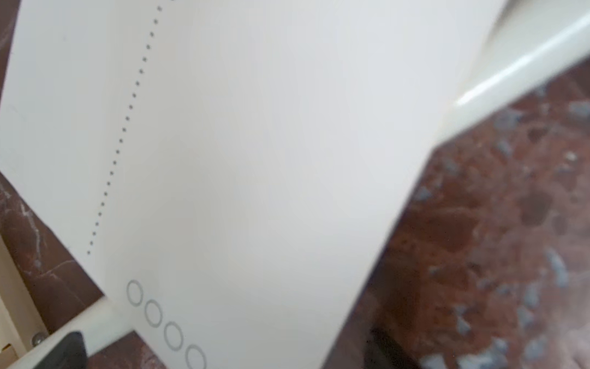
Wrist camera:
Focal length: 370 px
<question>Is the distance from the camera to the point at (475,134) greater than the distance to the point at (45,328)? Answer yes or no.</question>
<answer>No.</answer>
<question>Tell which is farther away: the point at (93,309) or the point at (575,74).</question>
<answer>Out of the point at (93,309) and the point at (575,74), the one further from the camera is the point at (93,309).</answer>
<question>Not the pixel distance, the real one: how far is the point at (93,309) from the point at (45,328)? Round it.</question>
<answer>In the real scene, the point at (93,309) and the point at (45,328) are separated by 7 cm, point to point.</answer>
